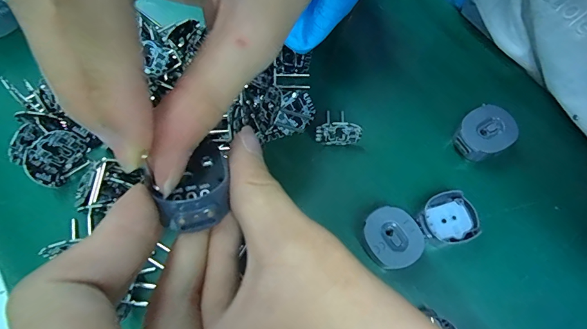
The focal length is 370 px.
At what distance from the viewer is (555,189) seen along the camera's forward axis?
0.189 metres

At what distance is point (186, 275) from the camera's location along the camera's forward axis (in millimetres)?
103

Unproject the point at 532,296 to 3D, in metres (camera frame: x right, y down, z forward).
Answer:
(0.113, 0.063, 0.176)

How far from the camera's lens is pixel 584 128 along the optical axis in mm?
191

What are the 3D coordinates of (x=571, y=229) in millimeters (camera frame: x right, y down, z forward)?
(138, 32, 183)

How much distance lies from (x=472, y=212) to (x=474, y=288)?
36 millimetres

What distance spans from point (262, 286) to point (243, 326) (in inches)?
0.45

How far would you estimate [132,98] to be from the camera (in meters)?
0.086

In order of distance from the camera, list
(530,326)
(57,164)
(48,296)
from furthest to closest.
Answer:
(57,164), (530,326), (48,296)

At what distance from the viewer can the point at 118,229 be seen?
0.089 metres

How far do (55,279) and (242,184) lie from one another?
0.169 feet

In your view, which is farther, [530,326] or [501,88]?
[501,88]

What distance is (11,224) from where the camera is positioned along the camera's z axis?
19.5 centimetres

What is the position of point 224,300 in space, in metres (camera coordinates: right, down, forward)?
(-0.019, 0.038, 0.104)

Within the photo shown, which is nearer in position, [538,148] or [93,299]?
[93,299]

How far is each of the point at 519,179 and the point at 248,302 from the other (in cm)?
17.1

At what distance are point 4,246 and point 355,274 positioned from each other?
0.633ft

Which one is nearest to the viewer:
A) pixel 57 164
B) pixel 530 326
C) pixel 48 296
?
pixel 48 296

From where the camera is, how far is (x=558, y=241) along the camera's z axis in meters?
0.182

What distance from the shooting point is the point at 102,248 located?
0.084m

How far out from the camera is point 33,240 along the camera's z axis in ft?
0.627

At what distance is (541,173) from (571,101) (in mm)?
41
